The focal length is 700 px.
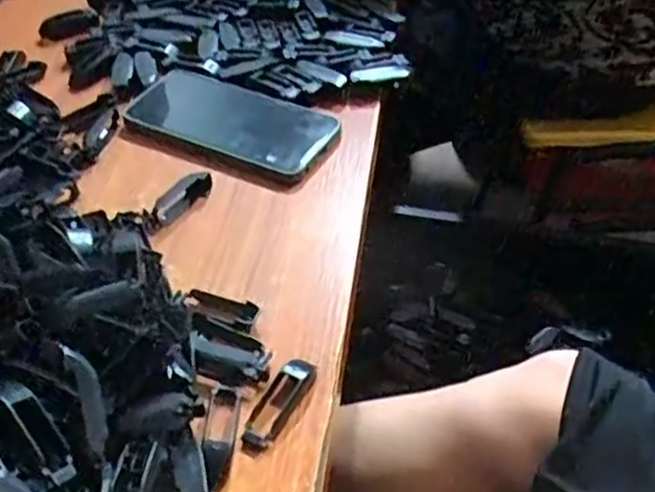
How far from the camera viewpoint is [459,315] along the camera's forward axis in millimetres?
859

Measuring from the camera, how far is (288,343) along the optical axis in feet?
1.32

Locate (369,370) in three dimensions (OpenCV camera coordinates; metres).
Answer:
(0.050, 0.149, 0.836)

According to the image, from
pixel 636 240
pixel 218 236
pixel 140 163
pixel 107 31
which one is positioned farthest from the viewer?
pixel 636 240

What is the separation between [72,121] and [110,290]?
258mm

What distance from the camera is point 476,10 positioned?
76.0 cm

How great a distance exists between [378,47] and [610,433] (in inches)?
14.29

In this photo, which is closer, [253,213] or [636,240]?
[253,213]

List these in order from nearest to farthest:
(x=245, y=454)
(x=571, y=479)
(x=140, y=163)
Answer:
(x=245, y=454)
(x=571, y=479)
(x=140, y=163)

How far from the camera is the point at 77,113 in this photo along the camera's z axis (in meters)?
0.57

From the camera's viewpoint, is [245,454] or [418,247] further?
[418,247]

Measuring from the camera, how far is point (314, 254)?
46.2cm

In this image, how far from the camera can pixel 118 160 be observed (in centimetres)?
53.6

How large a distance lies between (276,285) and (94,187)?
0.555ft

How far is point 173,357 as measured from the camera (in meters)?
0.36

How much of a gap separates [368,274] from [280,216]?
396 mm

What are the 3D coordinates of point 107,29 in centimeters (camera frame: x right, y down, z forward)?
(-20.5, -20.1, 65.2)

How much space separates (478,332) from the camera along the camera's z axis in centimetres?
85.3

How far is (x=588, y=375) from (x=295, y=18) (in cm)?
40.5

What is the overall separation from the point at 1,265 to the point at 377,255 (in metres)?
0.56

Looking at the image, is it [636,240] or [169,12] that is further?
[636,240]

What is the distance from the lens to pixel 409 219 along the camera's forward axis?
2.946ft

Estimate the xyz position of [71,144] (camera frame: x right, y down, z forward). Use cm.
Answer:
(-19.4, -7.7, 53.4)
